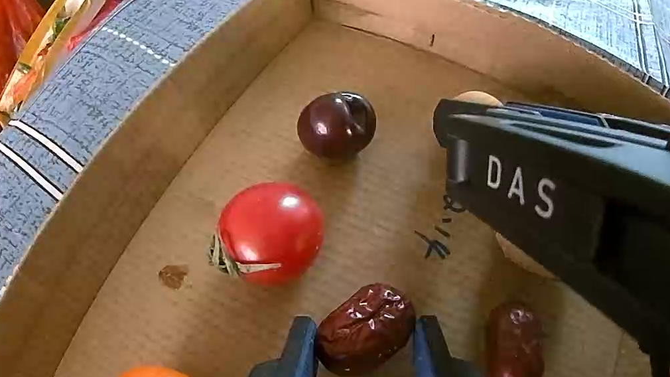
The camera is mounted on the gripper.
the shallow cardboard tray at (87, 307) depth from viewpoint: 0.12 meters
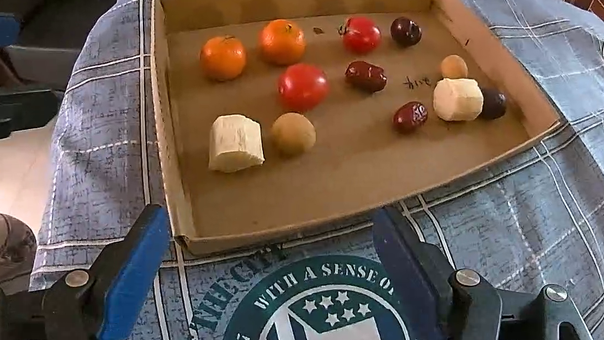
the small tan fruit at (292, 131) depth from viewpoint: 0.20 meters
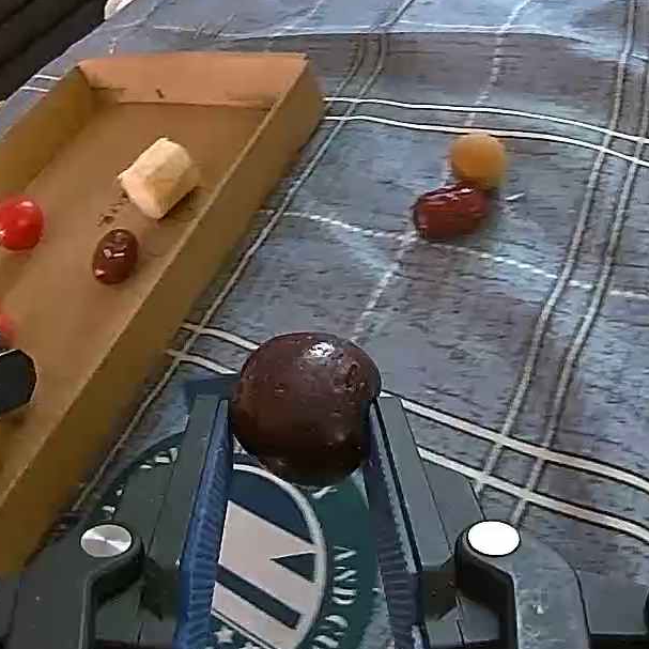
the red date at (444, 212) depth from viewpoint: 0.26 meters
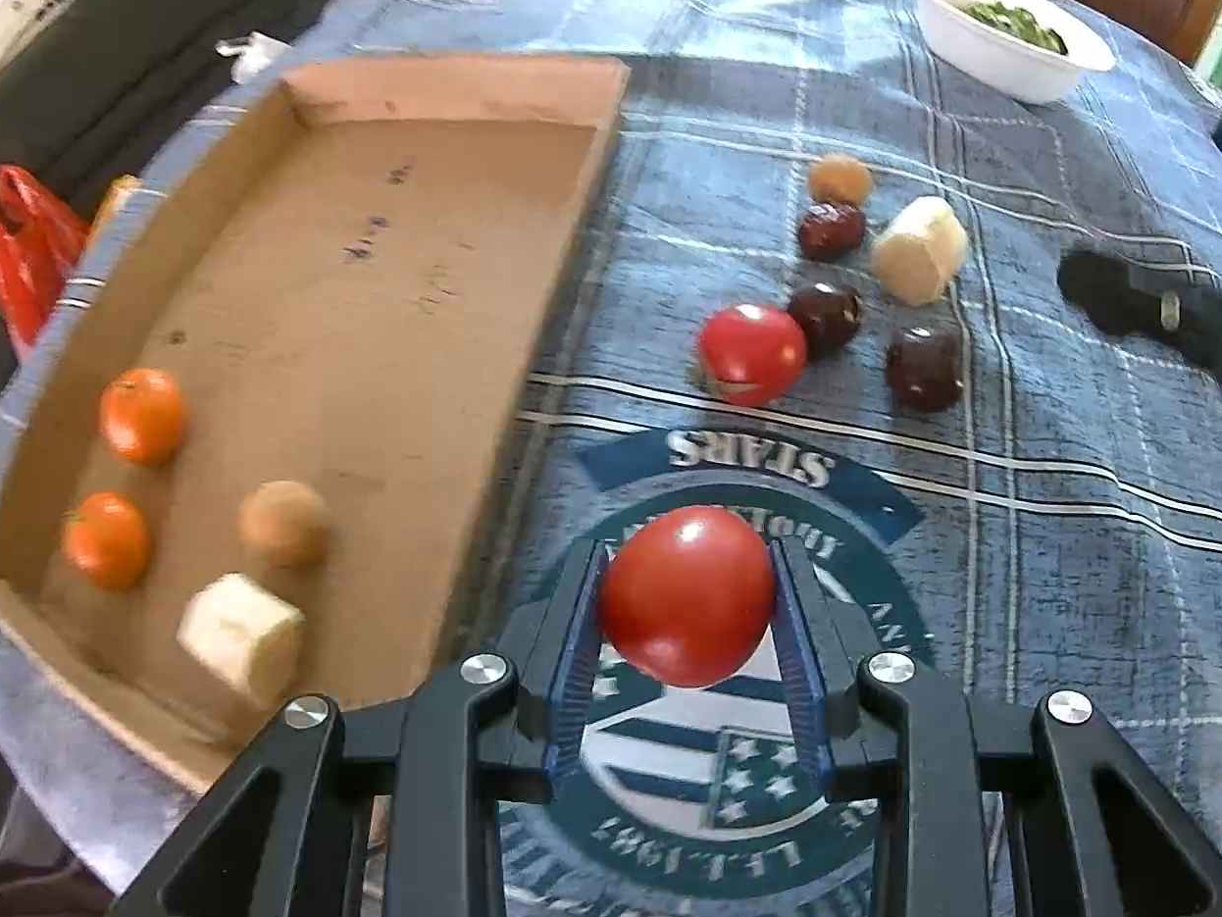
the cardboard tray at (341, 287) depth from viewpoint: 0.21 meters
